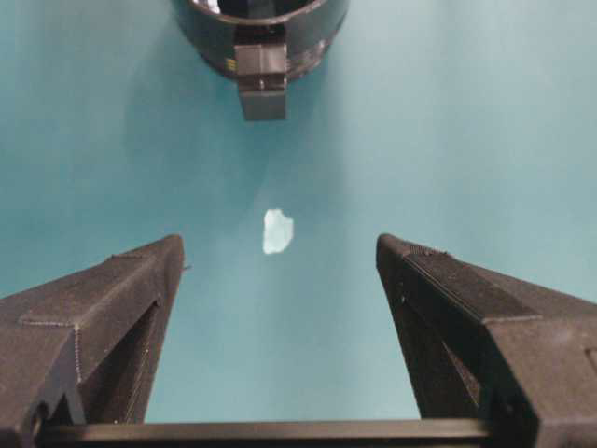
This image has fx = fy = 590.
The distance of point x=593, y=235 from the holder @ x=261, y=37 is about 15.9 centimeters.
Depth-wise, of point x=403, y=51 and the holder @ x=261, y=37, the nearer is the holder @ x=261, y=37.
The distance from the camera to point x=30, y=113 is 24.6 centimeters.
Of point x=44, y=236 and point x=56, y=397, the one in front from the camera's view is point x=56, y=397.
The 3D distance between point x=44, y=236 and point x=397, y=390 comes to 15.5 centimeters.
